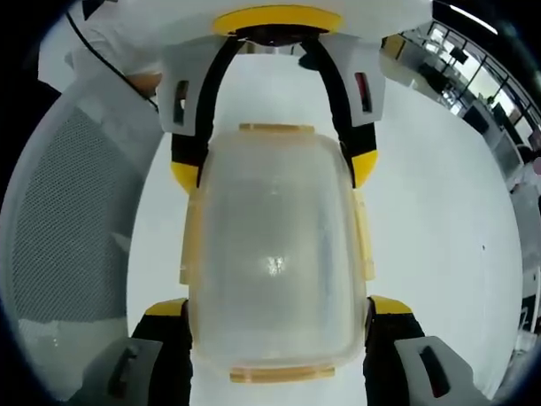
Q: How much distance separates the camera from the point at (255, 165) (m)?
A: 0.171 meters from the camera.
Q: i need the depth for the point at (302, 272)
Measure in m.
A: Approximately 0.142 meters.
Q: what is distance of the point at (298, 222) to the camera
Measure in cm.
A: I'd say 15.9 centimeters.
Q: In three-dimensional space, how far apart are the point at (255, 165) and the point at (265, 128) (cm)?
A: 4.4 centimeters
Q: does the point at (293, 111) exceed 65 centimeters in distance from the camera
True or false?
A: False.
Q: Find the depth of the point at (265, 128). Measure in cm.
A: That's 18.2 centimeters.
